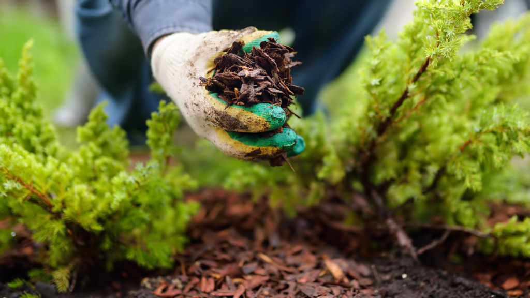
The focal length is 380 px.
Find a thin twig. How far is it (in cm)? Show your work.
Position in the image: (391, 116)
Opposite edges: (360, 167), (428, 58)
Apparent size = √((428 - 360)² + (167 - 58)²) = 128 px
Actual size ≈ 14.4 cm
Depth = focal length · actual size / apparent size = 380 · 14.4 / 128 = 42.8 cm
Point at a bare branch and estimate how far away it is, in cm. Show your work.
Position in the image: (448, 228)
Opposite edges: (402, 224), (492, 235)
Apparent size = √((492 - 402)² + (235 - 224)²) = 91 px
Actual size ≈ 10.4 cm
Depth = focal length · actual size / apparent size = 380 · 10.4 / 91 = 43.4 cm
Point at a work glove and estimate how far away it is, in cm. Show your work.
Position in the image: (209, 107)
Opposite edges: (166, 36), (277, 156)
Apparent size = √((277 - 166)² + (156 - 36)²) = 163 px
Actual size ≈ 15.0 cm
Depth = focal length · actual size / apparent size = 380 · 15.0 / 163 = 35.0 cm
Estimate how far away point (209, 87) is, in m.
0.336
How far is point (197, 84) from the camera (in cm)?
34.9
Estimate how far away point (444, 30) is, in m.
0.327
